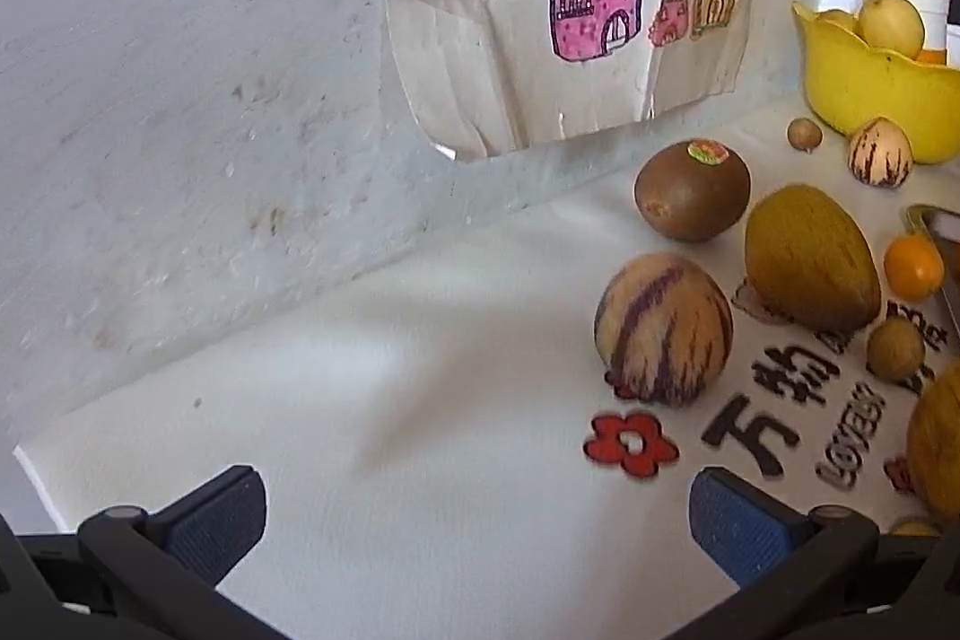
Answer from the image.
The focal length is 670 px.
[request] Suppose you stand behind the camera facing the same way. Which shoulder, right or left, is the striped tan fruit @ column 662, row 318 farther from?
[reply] left
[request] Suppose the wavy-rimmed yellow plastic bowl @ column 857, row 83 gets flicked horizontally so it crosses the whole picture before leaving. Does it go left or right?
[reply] left
